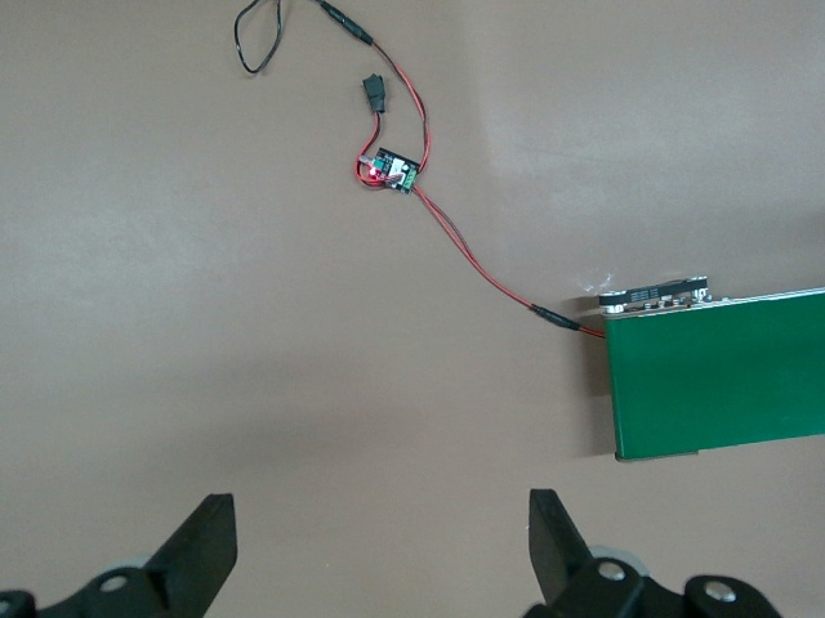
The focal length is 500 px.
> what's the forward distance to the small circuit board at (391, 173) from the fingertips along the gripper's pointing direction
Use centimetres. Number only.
39.8
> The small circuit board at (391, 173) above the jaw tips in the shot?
yes
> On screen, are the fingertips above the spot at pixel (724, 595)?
yes
